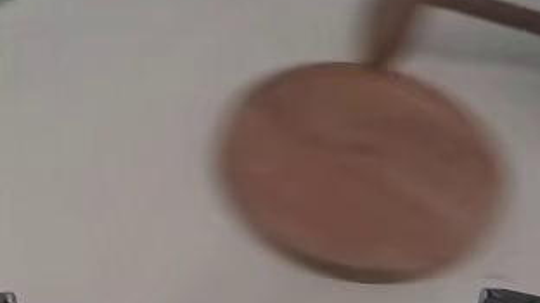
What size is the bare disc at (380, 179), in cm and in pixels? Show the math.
Physical size ~ 12.9 cm
Endpoints: (236, 113), (485, 227)
Size in the image = sqrt((485 - 236)**2 + (227 - 113)**2) = 274 px
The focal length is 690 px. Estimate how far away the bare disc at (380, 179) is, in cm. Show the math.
Depth = focal length * physical size / size in the image = 690 * 12.9 / 274 = 32.5 cm
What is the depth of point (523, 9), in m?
0.368
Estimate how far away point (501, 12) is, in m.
0.368
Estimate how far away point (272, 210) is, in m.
0.305
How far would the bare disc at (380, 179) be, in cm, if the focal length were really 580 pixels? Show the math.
Depth = focal length * physical size / size in the image = 580 * 12.9 / 274 = 27.3 cm
